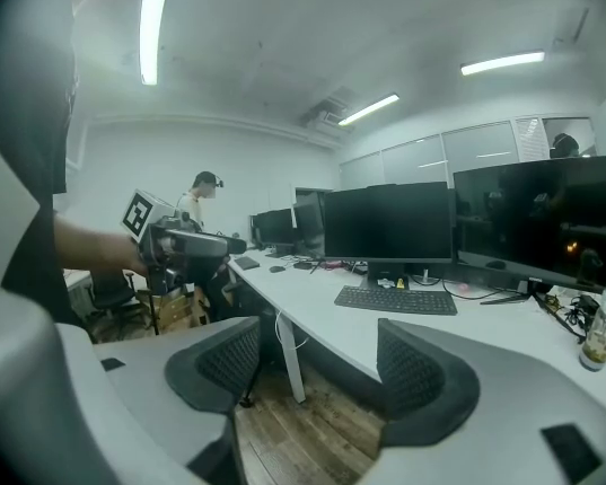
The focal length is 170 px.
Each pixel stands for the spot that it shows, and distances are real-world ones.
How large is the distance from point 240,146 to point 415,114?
10.794 ft

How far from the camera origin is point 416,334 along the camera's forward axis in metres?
0.059

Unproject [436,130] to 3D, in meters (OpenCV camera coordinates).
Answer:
(2.241, -1.918, 2.063)

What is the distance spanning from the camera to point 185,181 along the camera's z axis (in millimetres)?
2342

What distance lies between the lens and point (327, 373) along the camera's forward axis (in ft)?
3.405

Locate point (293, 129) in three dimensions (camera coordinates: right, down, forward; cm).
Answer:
(-21.8, -232.9, 310.4)

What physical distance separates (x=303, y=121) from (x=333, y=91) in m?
1.012

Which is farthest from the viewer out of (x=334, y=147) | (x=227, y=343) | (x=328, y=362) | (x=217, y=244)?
(x=334, y=147)

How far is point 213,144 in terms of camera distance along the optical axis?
2.539 metres

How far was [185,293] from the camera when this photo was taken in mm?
1980

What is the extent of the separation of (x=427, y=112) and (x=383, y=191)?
3.106 m

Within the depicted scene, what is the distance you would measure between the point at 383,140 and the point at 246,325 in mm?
3905

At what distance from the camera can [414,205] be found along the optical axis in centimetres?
59.0

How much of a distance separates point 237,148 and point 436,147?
3.517 metres

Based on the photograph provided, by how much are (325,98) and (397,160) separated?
6.255 ft

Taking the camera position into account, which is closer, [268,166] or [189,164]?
[189,164]

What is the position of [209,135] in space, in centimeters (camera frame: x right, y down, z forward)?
(-165.1, -181.7, 247.2)

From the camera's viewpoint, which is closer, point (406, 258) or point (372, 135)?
point (406, 258)

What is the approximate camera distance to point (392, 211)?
2.091 feet

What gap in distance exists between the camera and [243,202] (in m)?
2.893

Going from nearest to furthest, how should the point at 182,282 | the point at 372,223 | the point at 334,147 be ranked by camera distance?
1. the point at 182,282
2. the point at 372,223
3. the point at 334,147

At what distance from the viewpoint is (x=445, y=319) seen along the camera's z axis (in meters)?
0.389

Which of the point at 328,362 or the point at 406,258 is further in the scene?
the point at 328,362
